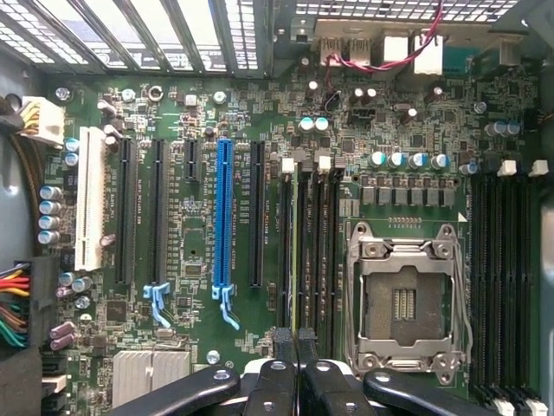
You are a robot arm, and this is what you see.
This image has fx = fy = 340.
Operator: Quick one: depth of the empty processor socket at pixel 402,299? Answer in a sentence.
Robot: The empty processor socket at pixel 402,299 appears at a camera distance of 21.9 cm.
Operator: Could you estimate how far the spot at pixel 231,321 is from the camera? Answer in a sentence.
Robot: Looking through the camera, the spot at pixel 231,321 is about 20.4 cm away.
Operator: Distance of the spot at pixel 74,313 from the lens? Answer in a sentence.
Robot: The depth at the spot at pixel 74,313 is 21.6 cm.
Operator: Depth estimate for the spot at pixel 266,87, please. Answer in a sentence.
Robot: In this image, the depth of the spot at pixel 266,87 is roughly 22.3 cm.
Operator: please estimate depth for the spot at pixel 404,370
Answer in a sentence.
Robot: In this image, the depth of the spot at pixel 404,370 is roughly 21.6 cm.
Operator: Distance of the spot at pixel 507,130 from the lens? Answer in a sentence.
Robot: Seen from the camera, the spot at pixel 507,130 lies at a depth of 21.9 cm.
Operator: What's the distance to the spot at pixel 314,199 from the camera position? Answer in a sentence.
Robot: By my estimate, the spot at pixel 314,199 is 21.9 cm from the camera.
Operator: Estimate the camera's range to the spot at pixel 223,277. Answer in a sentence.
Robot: The camera sees the spot at pixel 223,277 at a depth of 21.1 cm.
